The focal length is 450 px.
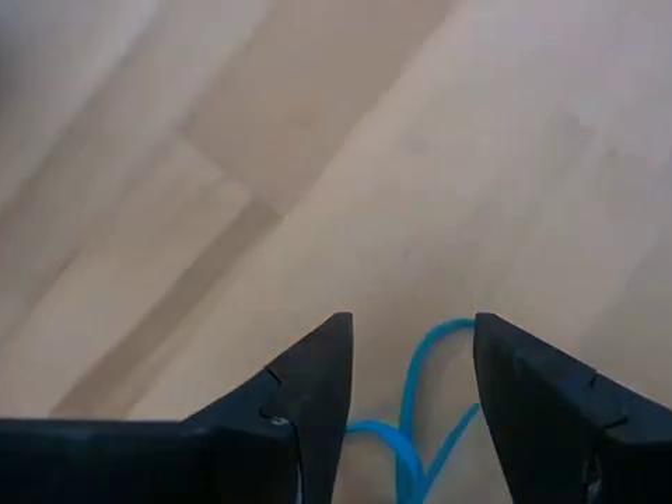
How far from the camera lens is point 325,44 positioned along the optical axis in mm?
142

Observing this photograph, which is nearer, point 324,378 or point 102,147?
point 324,378

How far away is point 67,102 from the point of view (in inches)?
5.96

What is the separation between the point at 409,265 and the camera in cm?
13.4

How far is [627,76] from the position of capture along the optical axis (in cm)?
13.0

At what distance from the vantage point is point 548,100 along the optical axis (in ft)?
0.433

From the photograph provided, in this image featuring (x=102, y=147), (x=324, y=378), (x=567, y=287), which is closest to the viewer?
(x=324, y=378)

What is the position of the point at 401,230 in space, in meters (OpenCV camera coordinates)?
(0.020, -0.006, 0.135)

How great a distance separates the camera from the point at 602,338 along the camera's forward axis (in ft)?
0.408

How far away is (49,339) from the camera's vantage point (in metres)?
0.145

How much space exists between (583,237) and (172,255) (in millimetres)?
123

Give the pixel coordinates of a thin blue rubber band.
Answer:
(406, 437)

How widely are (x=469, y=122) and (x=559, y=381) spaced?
88mm

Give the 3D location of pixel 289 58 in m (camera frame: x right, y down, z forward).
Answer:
(-0.015, -0.061, 0.143)

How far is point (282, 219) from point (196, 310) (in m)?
0.038

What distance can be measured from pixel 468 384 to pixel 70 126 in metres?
0.148

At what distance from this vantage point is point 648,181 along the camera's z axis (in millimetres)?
127

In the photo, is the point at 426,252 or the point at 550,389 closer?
the point at 550,389
